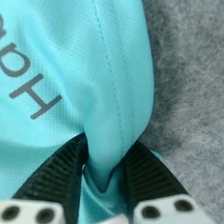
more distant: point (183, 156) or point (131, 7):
point (183, 156)
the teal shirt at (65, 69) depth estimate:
100 mm
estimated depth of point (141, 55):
95 mm
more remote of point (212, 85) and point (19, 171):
point (19, 171)
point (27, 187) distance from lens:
87 mm
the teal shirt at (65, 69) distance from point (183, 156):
79 mm
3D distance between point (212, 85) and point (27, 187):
95 mm
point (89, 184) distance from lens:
123 mm
